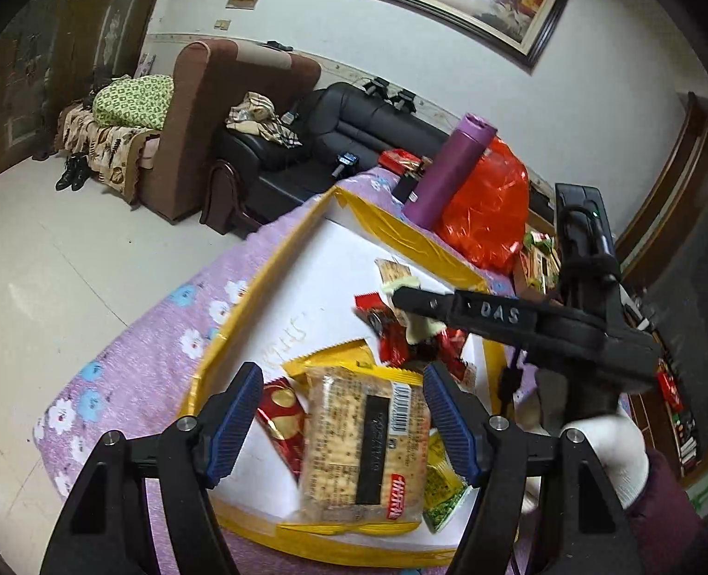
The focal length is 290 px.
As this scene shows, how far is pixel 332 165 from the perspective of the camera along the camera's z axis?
4.652 feet

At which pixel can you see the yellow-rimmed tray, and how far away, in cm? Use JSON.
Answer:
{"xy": [403, 233], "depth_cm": 33.5}

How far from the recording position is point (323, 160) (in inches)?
56.20

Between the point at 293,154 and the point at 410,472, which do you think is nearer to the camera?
the point at 410,472

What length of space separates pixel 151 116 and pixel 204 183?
0.521 metres

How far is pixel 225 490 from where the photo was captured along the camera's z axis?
0.364 ft

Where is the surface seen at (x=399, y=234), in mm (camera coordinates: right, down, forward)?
(55, -64, 336)

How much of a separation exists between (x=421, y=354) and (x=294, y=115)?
1.603 meters

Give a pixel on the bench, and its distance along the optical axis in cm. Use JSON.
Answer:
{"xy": [138, 358], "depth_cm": 13.6}

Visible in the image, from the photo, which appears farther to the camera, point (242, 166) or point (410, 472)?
point (242, 166)

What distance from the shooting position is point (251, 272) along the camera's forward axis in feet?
0.757

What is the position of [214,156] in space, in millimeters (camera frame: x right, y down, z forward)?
(-639, -612, 1113)

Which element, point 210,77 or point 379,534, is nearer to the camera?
point 379,534

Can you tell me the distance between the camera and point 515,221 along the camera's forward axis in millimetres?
447

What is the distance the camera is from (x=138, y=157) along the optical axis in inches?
38.79

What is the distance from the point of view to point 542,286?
0.454 m

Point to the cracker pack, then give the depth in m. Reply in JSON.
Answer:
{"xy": [363, 442], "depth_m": 0.126}

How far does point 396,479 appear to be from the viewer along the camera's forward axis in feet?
0.402

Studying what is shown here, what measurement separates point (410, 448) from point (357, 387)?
4.6cm

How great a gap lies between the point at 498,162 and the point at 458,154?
0.088 meters
